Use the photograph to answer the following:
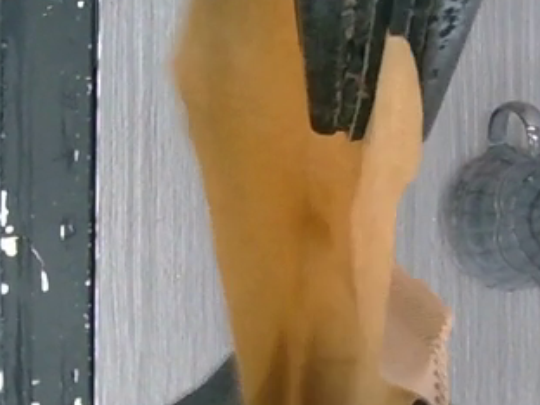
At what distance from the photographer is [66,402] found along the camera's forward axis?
48.7 centimetres

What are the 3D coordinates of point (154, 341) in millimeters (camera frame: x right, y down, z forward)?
(-83, 102, 495)

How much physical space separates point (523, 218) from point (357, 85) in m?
0.349

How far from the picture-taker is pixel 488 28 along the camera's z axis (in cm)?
52.9

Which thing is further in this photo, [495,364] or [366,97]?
[495,364]

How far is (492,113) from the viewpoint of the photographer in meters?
0.487

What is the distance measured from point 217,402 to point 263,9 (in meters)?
0.056

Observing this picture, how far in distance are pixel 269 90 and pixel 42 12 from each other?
1.490 ft

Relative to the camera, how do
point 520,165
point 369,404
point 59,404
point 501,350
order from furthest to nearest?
point 501,350, point 59,404, point 520,165, point 369,404

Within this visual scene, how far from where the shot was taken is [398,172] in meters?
0.087

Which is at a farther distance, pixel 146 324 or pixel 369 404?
pixel 146 324

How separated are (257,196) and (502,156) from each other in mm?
428

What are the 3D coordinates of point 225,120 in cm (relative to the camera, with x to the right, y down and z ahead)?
(-0.5, -1.0, 8.6)

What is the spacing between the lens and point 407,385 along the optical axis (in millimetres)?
84

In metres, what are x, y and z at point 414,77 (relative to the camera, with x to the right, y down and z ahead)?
(0.018, -0.016, 0.085)

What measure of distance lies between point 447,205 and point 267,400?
45.2 cm

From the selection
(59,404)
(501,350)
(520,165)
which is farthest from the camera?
(501,350)

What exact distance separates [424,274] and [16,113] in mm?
318

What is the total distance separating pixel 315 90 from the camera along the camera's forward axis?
0.088m

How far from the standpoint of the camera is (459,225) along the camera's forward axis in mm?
497

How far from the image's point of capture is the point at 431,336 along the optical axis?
0.093 metres

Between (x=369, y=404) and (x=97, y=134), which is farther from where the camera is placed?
(x=97, y=134)

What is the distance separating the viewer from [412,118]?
0.087m
